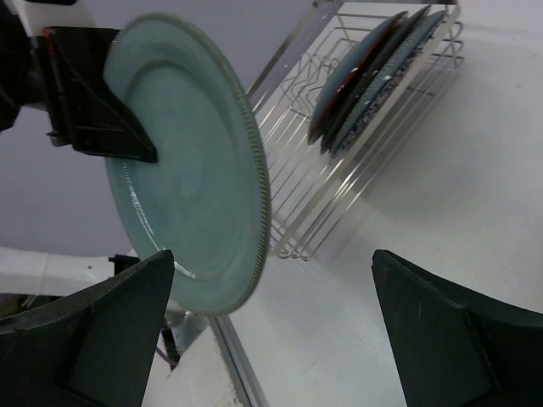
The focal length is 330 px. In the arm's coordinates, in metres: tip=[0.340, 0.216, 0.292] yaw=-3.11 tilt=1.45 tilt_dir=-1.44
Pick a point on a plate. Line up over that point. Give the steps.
Plate: pixel (197, 203)
Where the gripper would land: (456, 349)
Gap right in the picture ~ -0.093 m
Gap up in the picture ~ 0.081 m
Picture right, in the arm's axes = (cos(yaw), sin(yaw)) = (cos(-3.11), sin(-3.11)) = (-1.000, -0.032)
Picture up, in the arm's axes = (-sin(yaw), cos(yaw)) = (0.032, -1.000)
Move = gap right * picture right + gap up * picture up = -0.093 * (-1.000, -0.032) + 0.081 * (0.032, -1.000) = (0.096, -0.078) m
New position = tip + move = (0.340, 0.216) + (0.096, -0.078) = (0.436, 0.138) m
Distance to move = sqrt(0.096**2 + (-0.078)**2) = 0.124 m
Already lined up (within 0.02 m)? 0.124 >= 0.02, so no
